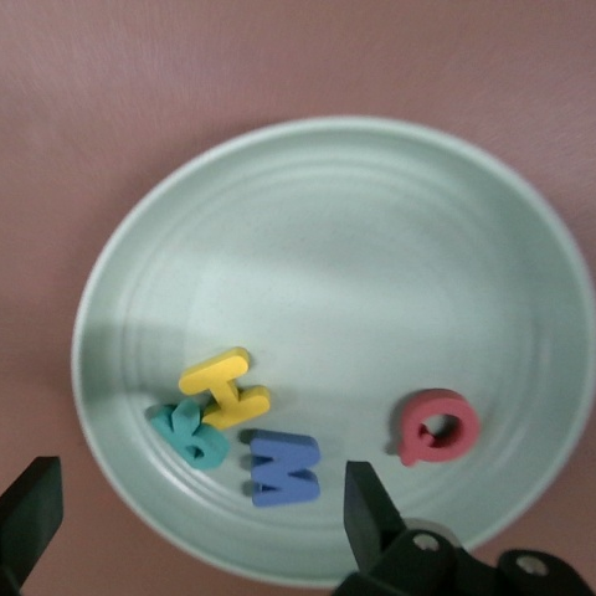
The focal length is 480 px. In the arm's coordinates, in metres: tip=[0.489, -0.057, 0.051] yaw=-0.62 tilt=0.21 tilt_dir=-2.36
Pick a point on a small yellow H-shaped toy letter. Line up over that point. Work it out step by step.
Small yellow H-shaped toy letter: at (212, 375)
Going straight down, the gripper lands at: (214, 414)
Error right in the picture ≈ 0.000 m
Error up in the picture ≈ 0.019 m
Picture right, in the arm's axes = (cos(yaw), sin(yaw)) = (cos(-0.62), sin(-0.62)) = (0.814, -0.581)
Picture up, in the arm's axes = (-sin(yaw), cos(yaw)) = (0.581, 0.814)
Move = error right × picture right + error up × picture up = 0.000 × (0.814, -0.581) + 0.019 × (0.581, 0.814) = (0.011, 0.015) m
Target = tip + move = (0.489, -0.057) + (0.011, 0.015) = (0.500, -0.042) m
Length of the move = √(0.011² + 0.015²) = 0.019 m
Lined up already (within 0.02 m)? 0.019 < 0.02, so yes
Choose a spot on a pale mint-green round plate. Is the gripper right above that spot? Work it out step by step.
Pale mint-green round plate: at (381, 263)
Going straight down, the gripper lands at: (214, 414)
Error right in the picture ≈ 0.070 m
Error up in the picture ≈ 0.064 m
Picture right, in the arm's axes = (cos(yaw), sin(yaw)) = (cos(-0.62), sin(-0.62)) = (0.814, -0.581)
Picture up, in the arm's axes = (-sin(yaw), cos(yaw)) = (0.581, 0.814)
Move = error right × picture right + error up × picture up = 0.070 × (0.814, -0.581) + 0.064 × (0.581, 0.814) = (0.094, 0.011) m
Target = tip + move = (0.489, -0.057) + (0.094, 0.011) = (0.583, -0.046) m
Length of the move = √(0.094² + 0.011²) = 0.095 m
Lined up (within 0.02 m)? 0.095 ≥ 0.02, so no
